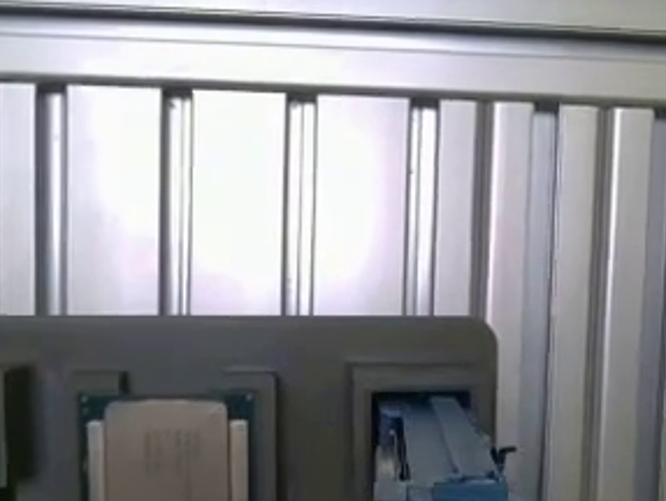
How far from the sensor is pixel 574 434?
298 mm

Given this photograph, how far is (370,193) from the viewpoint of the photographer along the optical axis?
0.985 feet

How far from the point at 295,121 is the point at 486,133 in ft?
0.202

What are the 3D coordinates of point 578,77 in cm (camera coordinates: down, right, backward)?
(-5.6, 8.0, -30.2)

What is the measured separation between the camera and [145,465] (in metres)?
0.275

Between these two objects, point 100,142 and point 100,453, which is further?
point 100,142

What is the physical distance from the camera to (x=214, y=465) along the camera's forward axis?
0.275m

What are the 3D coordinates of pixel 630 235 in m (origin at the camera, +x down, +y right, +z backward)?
(-0.005, 0.098, -0.301)

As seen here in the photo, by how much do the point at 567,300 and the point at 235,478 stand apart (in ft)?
0.400

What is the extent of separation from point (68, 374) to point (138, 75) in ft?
0.317

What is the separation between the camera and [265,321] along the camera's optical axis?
291mm

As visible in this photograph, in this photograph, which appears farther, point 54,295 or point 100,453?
point 54,295

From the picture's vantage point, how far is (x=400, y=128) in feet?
0.988

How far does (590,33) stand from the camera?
30.3cm

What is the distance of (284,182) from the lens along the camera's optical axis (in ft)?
0.985

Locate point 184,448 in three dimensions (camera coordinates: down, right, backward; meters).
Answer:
(0.060, -0.045, -0.275)

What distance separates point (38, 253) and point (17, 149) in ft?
0.109

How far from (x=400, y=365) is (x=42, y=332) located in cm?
11.2

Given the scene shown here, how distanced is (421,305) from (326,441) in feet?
0.177

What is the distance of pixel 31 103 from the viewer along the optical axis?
0.300 meters
